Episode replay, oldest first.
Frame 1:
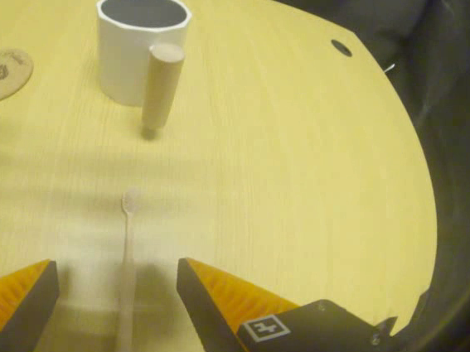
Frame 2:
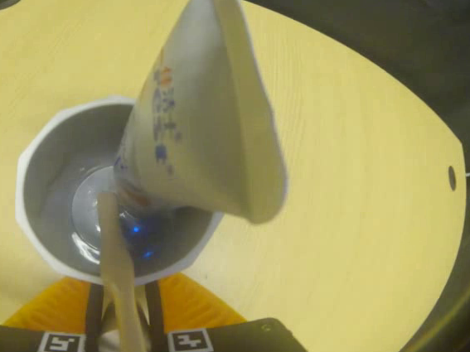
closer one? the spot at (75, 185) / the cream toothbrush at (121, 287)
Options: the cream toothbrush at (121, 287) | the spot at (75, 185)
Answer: the cream toothbrush at (121, 287)
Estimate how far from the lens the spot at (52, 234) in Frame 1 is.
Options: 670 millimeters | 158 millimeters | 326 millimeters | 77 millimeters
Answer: 158 millimeters
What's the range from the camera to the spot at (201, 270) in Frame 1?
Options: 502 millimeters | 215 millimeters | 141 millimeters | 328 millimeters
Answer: 141 millimeters
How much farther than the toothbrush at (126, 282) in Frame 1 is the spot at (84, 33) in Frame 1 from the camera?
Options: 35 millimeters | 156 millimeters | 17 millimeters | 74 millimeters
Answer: 74 millimeters
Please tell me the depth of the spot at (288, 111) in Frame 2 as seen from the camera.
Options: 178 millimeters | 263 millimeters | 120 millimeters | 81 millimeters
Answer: 263 millimeters
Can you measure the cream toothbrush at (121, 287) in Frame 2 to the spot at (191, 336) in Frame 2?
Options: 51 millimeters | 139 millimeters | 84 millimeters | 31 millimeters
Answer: 31 millimeters
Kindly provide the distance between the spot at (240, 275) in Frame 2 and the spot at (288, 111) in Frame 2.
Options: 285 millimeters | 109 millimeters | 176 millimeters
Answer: 176 millimeters
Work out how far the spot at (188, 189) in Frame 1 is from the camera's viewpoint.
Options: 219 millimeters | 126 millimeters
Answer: 219 millimeters
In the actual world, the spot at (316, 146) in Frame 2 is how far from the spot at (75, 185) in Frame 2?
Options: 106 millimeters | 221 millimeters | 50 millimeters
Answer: 221 millimeters
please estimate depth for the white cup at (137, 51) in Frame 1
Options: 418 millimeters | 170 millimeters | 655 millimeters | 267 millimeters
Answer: 170 millimeters
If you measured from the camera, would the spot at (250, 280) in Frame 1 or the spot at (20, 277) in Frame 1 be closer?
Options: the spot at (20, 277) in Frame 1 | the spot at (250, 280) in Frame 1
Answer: the spot at (20, 277) in Frame 1
